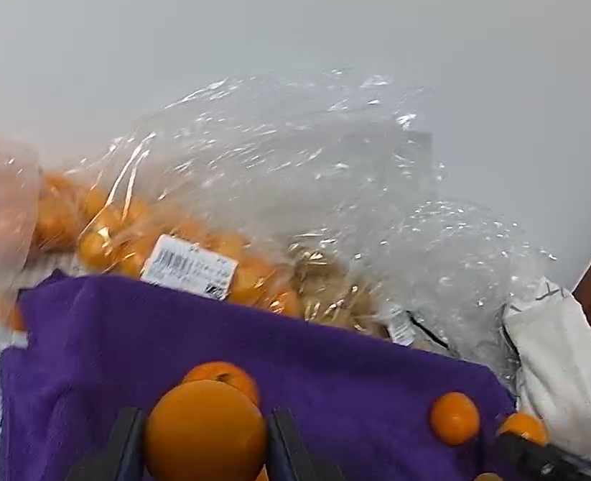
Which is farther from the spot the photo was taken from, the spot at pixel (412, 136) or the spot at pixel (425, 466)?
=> the spot at pixel (412, 136)
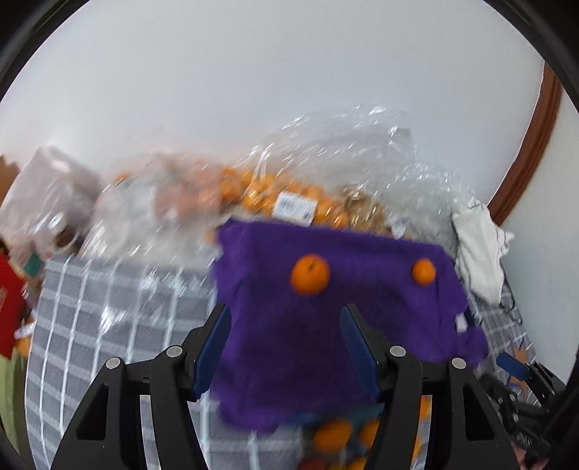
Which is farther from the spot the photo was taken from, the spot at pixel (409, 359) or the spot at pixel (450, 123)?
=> the spot at pixel (450, 123)
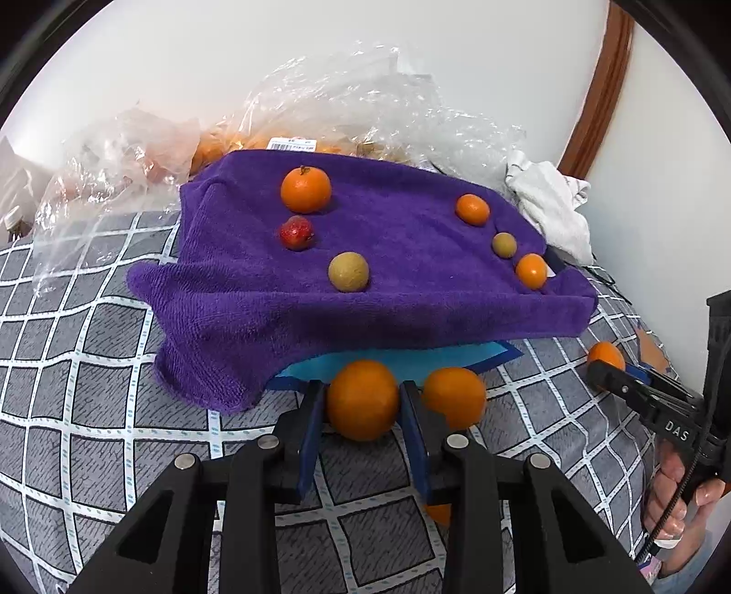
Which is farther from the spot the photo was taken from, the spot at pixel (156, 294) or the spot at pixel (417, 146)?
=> the spot at pixel (417, 146)
